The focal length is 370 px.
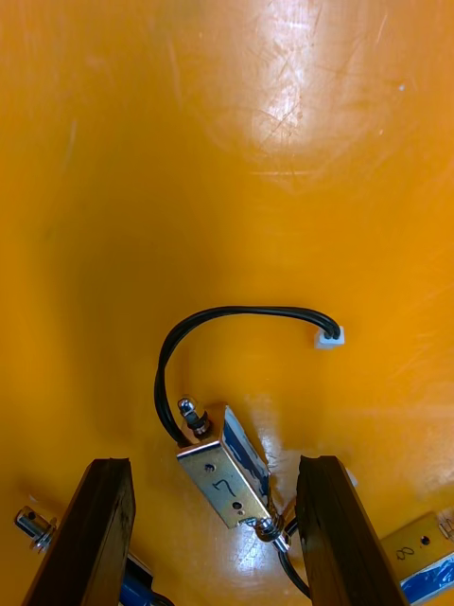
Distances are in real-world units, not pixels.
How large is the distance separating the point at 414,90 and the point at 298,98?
26 mm

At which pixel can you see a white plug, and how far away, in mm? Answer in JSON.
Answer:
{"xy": [329, 338], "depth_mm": 100}

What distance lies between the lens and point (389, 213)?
0.296ft

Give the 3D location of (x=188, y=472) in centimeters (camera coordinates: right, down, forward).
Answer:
(-0.8, 4.7, 9.8)

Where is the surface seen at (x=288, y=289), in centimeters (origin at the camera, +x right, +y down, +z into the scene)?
(1.8, -0.1, 9.6)

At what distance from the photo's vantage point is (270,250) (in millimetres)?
92

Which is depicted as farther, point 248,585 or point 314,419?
point 248,585

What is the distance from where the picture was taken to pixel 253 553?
12.8cm

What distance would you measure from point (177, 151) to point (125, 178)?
0.53 inches

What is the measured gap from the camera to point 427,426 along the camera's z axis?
113 mm

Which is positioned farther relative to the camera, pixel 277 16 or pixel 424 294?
pixel 424 294

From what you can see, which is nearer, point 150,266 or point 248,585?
point 150,266

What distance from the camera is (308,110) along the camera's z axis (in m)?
0.082

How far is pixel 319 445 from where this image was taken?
114 mm

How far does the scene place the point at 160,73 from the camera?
0.078m

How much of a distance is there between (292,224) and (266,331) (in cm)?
2.9

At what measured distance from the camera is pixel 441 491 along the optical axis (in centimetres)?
12.2

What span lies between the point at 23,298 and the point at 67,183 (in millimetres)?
32
